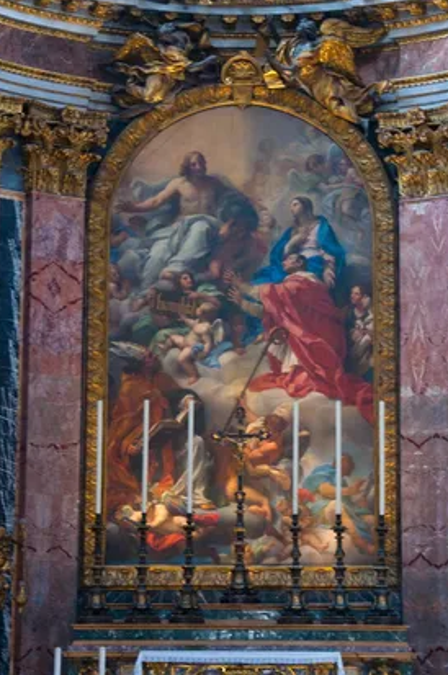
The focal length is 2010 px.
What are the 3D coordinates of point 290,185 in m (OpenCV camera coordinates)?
(0.81, -1.87, 24.67)

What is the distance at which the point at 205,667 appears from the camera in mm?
21049

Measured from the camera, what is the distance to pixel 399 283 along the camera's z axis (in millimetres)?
24089

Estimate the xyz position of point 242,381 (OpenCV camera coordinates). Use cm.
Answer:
(23, 53, 2413)

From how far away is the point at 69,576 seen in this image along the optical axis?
76.5 ft

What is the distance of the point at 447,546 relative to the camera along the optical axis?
23039mm

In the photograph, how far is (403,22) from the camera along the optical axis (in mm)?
24242

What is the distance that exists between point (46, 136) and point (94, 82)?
3.44 feet

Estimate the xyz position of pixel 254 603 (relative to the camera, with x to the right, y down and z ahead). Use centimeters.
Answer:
(34, 297, 2252)

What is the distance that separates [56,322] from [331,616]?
15.5 ft

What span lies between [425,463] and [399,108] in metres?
4.35

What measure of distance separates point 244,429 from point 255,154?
347 centimetres

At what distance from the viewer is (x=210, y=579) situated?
23487mm

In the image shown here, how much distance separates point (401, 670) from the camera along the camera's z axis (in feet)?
72.5

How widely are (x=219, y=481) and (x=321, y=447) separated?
1265mm

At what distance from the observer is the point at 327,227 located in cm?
2450

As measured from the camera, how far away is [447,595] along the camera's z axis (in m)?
22.9

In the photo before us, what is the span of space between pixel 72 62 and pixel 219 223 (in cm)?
265
